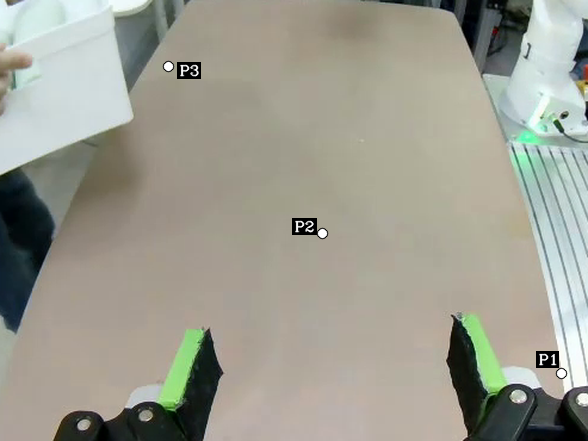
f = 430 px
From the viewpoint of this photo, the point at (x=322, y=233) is 0.500 meters away.
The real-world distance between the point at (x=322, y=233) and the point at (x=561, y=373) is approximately 0.315 meters.
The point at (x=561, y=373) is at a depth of 0.378 meters.
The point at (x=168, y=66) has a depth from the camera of 0.734 meters.
